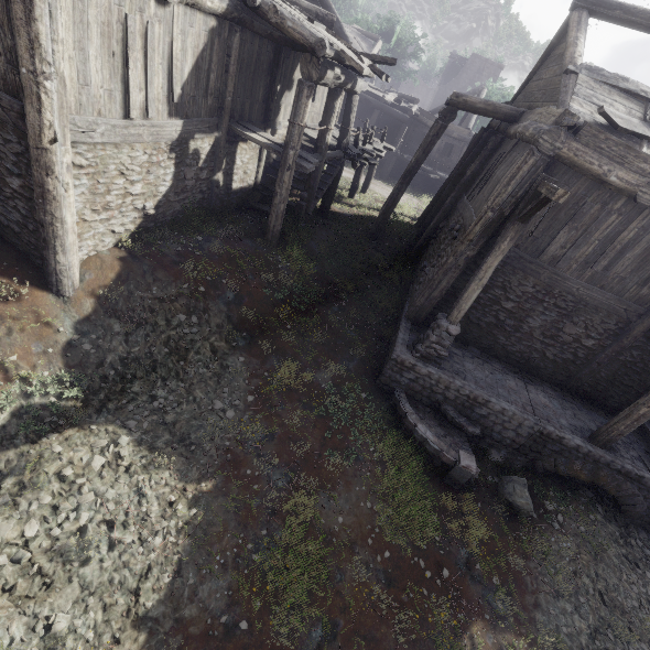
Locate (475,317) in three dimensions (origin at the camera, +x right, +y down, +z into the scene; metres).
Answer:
(4.45, -0.20, 10.59)

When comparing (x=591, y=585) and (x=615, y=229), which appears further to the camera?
(x=615, y=229)

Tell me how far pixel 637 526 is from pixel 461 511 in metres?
5.24

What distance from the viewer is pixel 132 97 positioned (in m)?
6.78

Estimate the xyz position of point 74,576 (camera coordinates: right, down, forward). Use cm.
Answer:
(-374, 375, 506)

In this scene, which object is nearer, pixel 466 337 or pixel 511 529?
pixel 511 529

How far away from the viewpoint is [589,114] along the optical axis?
327 inches

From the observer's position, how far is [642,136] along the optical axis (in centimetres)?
815

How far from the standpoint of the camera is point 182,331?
27.1 ft

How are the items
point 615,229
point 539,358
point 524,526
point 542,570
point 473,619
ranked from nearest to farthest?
point 473,619 → point 542,570 → point 524,526 → point 615,229 → point 539,358

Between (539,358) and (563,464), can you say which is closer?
(563,464)

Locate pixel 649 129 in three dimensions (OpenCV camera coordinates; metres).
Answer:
(7.28, -4.38, 8.22)

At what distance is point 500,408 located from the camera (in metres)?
8.81

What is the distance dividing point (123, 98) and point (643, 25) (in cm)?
1353

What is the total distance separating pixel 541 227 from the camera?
9.08m

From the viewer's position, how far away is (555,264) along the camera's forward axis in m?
9.32

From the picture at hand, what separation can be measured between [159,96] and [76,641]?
9512mm

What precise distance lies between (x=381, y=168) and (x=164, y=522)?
96.5ft

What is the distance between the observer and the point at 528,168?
8367mm

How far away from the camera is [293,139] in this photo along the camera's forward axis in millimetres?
9309

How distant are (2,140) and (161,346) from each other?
4.46 meters

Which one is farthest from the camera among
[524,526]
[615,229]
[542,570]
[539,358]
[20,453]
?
[539,358]

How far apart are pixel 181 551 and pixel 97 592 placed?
120 cm
